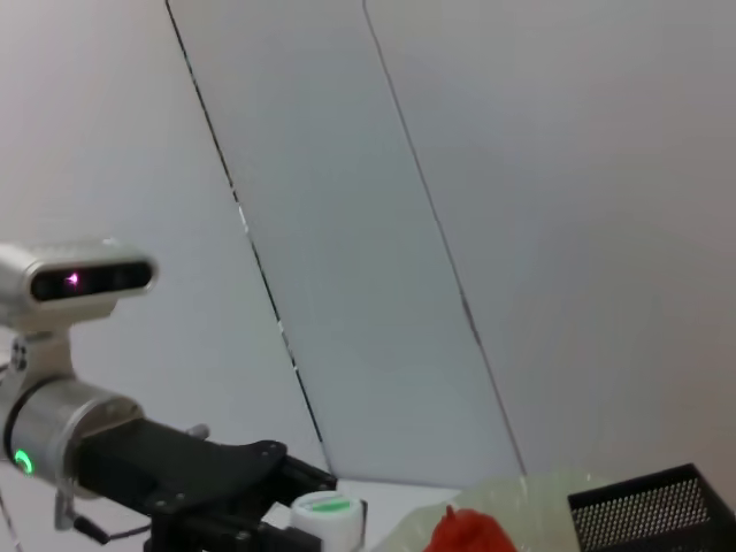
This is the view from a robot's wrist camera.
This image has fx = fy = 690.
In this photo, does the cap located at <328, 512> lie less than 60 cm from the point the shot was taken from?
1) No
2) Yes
2
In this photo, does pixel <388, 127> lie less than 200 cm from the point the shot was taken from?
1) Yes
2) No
1
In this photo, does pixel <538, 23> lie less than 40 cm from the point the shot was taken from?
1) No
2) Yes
1
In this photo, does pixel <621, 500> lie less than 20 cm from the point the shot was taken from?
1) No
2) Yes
1
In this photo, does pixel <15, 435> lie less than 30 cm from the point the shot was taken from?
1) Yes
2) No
2
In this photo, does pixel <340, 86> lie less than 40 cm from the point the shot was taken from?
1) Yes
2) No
2
